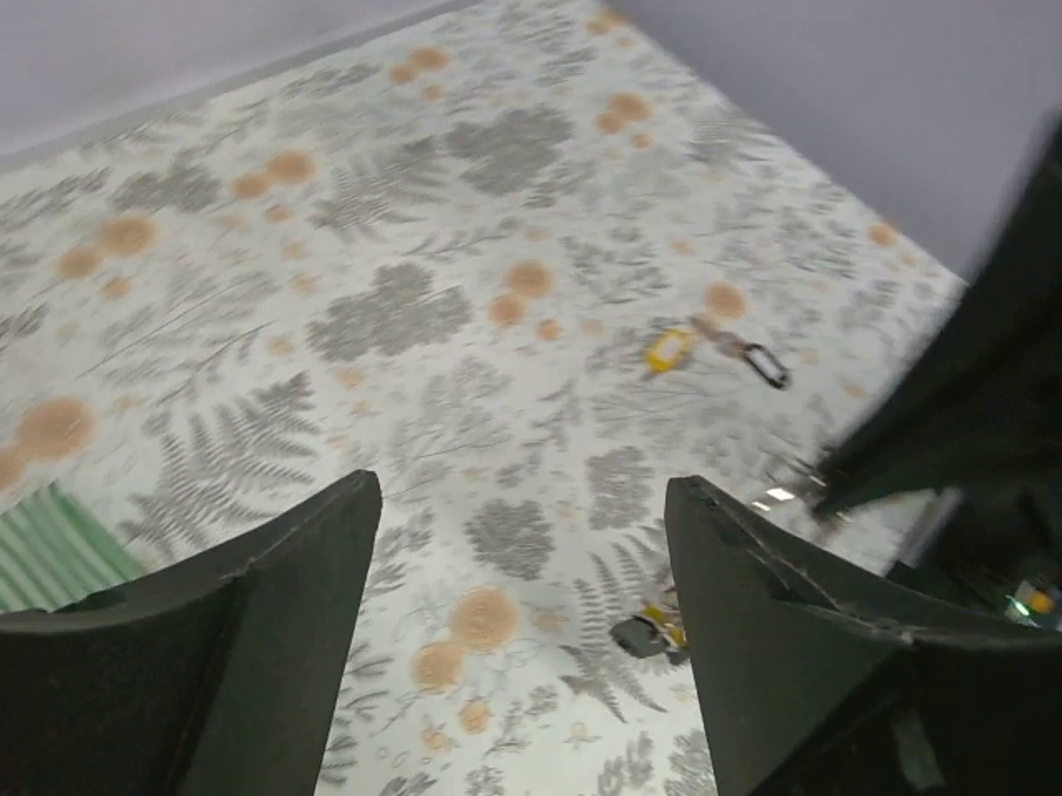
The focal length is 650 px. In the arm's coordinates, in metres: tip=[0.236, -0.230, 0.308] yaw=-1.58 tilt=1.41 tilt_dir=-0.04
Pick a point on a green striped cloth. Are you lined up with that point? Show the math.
Green striped cloth: at (60, 556)
Going straight down, the gripper lands at: (431, 674)
Gap right in the image ~ -0.225 m
Gap up in the image ~ 0.058 m
Image right, in the arm's axes = (cos(yaw), sin(yaw)) = (cos(-1.58), sin(-1.58)) = (-0.009, -1.000)
Image up, in the arm's axes = (-sin(yaw), cos(yaw)) = (1.000, -0.009)
Move = gap right * image right + gap up * image up = -0.225 * (-0.009, -1.000) + 0.058 * (1.000, -0.009) = (0.060, 0.224) m
New position = tip + move = (0.236, -0.230) + (0.060, 0.224) = (0.296, -0.006) m
Length of the move = sqrt(0.060**2 + 0.224**2) = 0.232 m
Lined up (within 0.02 m)? 0.232 >= 0.02, so no
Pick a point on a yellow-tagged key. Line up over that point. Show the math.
Yellow-tagged key: at (666, 355)
Going straight down, the gripper lands at: (431, 674)
Gap right in the image ~ 0.176 m
Gap up in the image ~ 0.253 m
Image right, in the arm's axes = (cos(yaw), sin(yaw)) = (cos(-1.58), sin(-1.58)) = (-0.009, -1.000)
Image up, in the arm's axes = (-sin(yaw), cos(yaw)) = (1.000, -0.009)
Move = gap right * image right + gap up * image up = 0.176 * (-0.009, -1.000) + 0.253 * (1.000, -0.009) = (0.251, -0.178) m
New position = tip + move = (0.236, -0.230) + (0.251, -0.178) = (0.487, -0.408) m
Length of the move = sqrt(0.251**2 + (-0.178)**2) = 0.308 m
Lined up before the move (within 0.02 m)? 0.308 >= 0.02, so no
